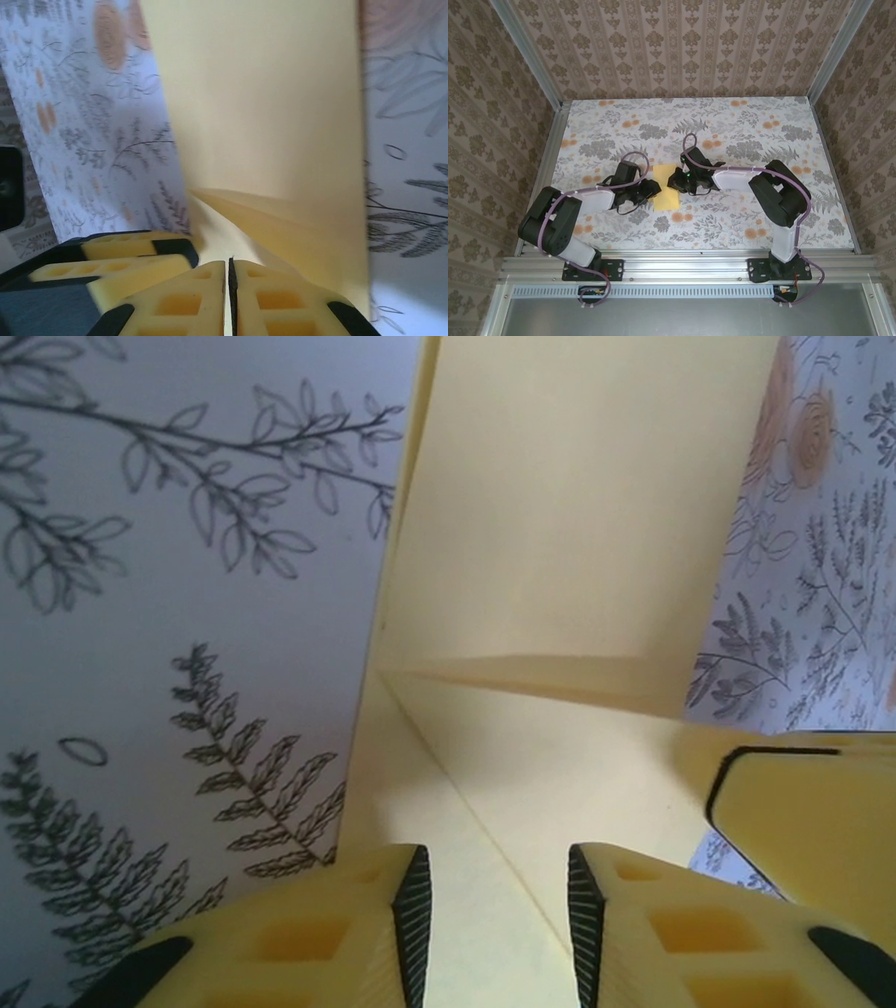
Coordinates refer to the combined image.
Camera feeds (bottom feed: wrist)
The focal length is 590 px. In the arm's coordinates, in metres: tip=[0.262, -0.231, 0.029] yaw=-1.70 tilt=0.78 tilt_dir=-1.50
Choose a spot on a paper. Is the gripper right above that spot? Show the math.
Paper: pixel (589, 516)
Spot straight below the gripper: (436, 826)
Error right in the image ≈ 0.039 m
Error up in the image ≈ 0.051 m
Image right, in the arm's axes = (cos(yaw), sin(yaw)) = (cos(-1.70), sin(-1.70)) = (-0.129, -0.992)
Image up, in the arm's axes = (-sin(yaw), cos(yaw)) = (0.992, -0.129)
Move = error right × image right + error up × image up = 0.039 × (-0.129, -0.992) + 0.051 × (0.992, -0.129) = (0.046, -0.045) m
Target = tip + move = (0.262, -0.231) + (0.046, -0.045) = (0.308, -0.276) m
Distance to move = √(0.046² + (-0.045)²) = 0.064 m
Lined up (within 0.02 m)? 0.064 ≥ 0.02, so no
